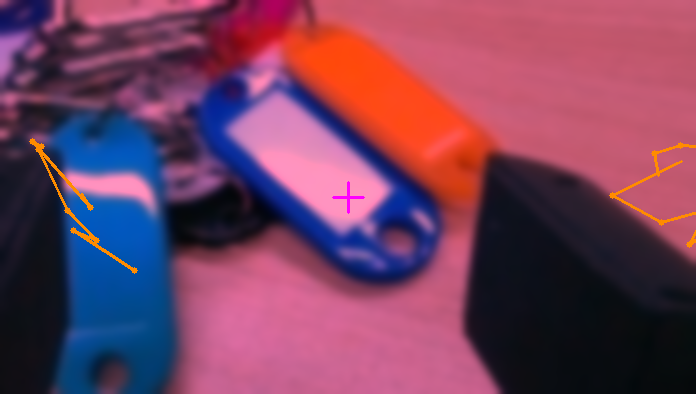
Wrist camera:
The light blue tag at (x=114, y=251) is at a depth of 13.2 centimetres.
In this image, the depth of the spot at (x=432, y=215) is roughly 14.9 centimetres.
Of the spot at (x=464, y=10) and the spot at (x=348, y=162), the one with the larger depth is the spot at (x=464, y=10).
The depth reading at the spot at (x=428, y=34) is 18.6 centimetres.
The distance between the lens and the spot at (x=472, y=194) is 15.4 centimetres.
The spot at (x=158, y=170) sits 13.6 centimetres from the camera.
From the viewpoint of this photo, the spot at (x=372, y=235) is 14.5 centimetres away.
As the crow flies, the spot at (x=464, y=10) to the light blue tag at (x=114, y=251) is 9.7 centimetres.
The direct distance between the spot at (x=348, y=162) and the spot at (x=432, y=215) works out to 1.6 centimetres.
